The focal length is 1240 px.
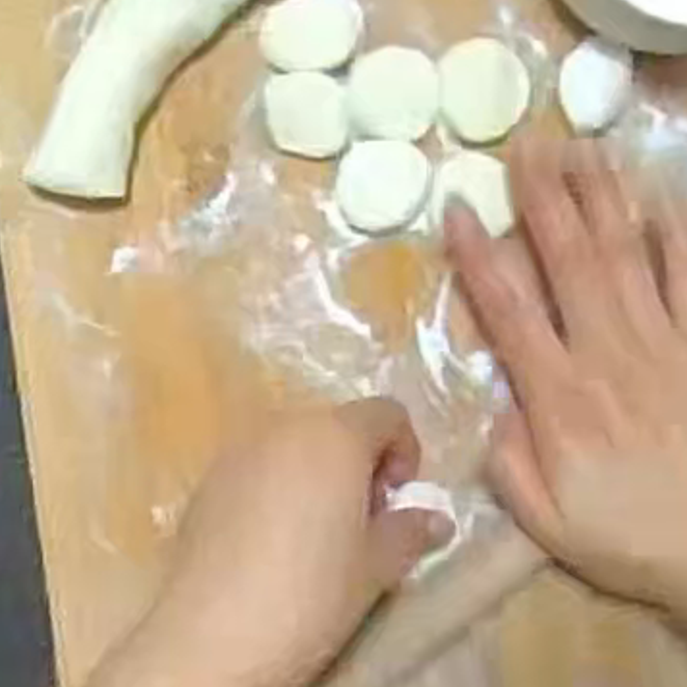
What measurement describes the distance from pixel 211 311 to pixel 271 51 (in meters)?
0.10

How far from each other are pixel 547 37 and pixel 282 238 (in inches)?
5.11

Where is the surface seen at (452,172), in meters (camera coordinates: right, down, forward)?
(0.042, -0.066, 0.474)

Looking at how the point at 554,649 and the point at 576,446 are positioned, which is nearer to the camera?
the point at 576,446

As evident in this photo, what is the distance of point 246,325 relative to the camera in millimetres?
475

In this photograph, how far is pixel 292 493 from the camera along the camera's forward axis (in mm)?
385

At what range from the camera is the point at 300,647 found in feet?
1.23

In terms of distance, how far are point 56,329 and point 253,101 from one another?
0.374ft

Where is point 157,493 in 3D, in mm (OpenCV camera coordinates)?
(-70, 57, 470)

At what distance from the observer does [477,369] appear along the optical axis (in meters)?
0.47

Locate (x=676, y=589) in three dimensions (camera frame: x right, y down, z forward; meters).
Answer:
(0.118, 0.087, 0.436)

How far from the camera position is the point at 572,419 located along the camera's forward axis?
430mm

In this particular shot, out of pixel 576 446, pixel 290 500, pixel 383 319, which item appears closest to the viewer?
pixel 290 500

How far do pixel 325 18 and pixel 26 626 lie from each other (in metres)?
0.26

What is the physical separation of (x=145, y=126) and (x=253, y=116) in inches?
1.61

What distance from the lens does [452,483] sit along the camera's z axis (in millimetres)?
474

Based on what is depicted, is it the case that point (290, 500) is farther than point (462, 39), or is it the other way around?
point (462, 39)

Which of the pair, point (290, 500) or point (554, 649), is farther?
point (554, 649)

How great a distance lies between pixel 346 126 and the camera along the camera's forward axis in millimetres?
475

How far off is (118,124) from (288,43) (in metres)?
0.07

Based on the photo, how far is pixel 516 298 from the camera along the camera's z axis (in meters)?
0.44

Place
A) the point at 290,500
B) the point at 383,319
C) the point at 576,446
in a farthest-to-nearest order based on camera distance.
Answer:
the point at 383,319
the point at 576,446
the point at 290,500

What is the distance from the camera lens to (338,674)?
45.3 cm
